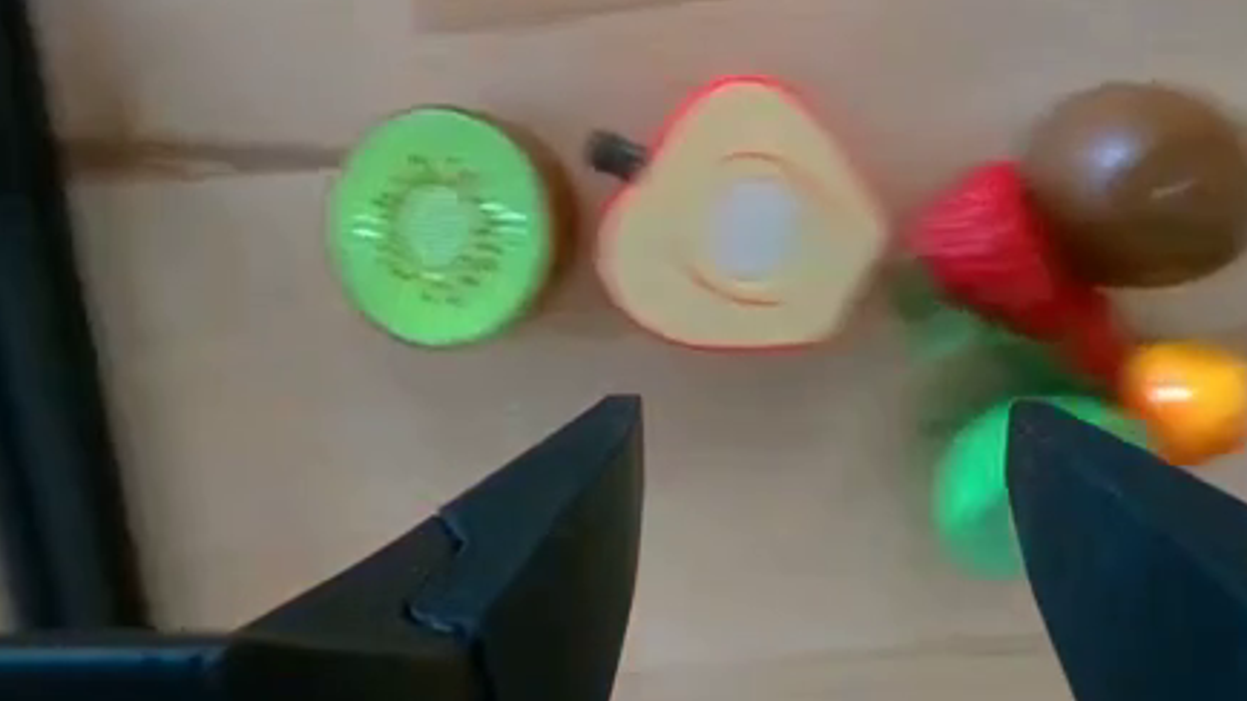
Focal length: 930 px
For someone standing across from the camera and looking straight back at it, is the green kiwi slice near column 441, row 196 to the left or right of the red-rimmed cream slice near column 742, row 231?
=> right
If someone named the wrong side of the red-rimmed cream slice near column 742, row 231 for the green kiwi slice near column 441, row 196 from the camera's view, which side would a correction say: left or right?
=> left
